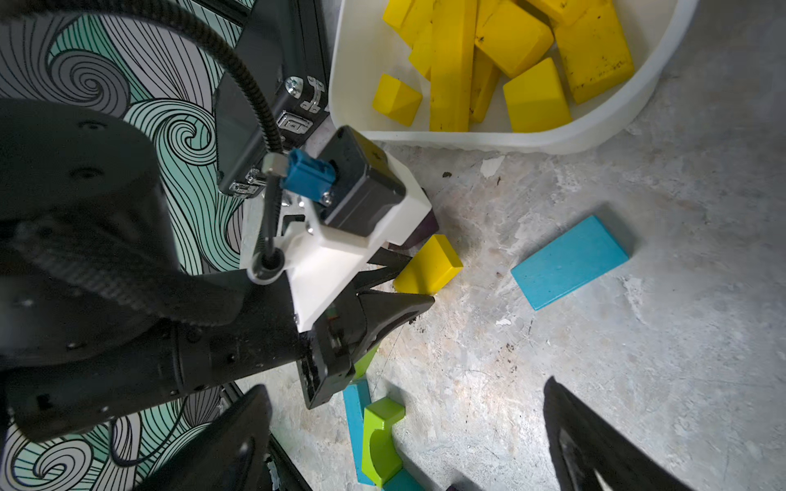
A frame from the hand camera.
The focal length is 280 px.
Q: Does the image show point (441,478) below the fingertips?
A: Yes.
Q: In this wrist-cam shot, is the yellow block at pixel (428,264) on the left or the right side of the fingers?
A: For alignment with the yellow block at pixel (428,264), the direction of travel is right.
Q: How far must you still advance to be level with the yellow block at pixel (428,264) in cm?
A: In the gripper's forward direction, the gap from the tips to the yellow block at pixel (428,264) measures 11.9 cm.
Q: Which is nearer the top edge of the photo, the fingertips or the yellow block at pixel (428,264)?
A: The yellow block at pixel (428,264) is nearer the top of the photo than the fingertips.
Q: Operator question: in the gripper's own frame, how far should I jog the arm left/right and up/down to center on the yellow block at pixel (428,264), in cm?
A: Aligning the claw with the yellow block at pixel (428,264) in the gripper frame takes 2.1 cm right and 2.0 cm down.
